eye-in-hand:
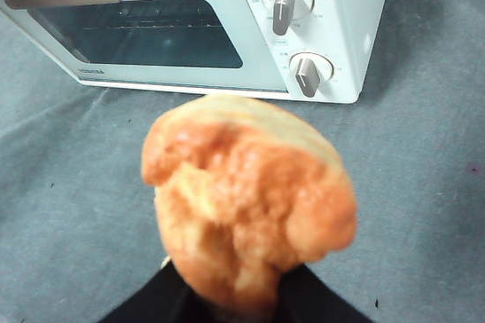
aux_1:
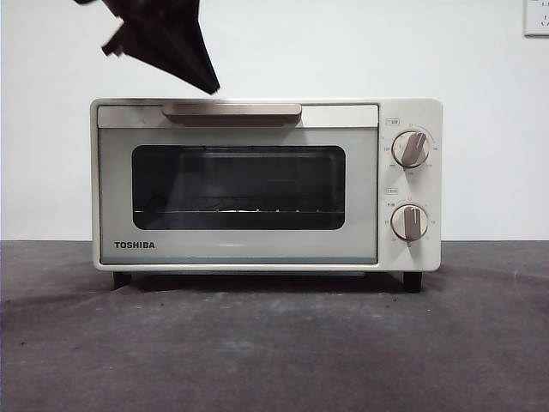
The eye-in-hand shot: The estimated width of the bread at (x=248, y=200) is 4.5 cm.
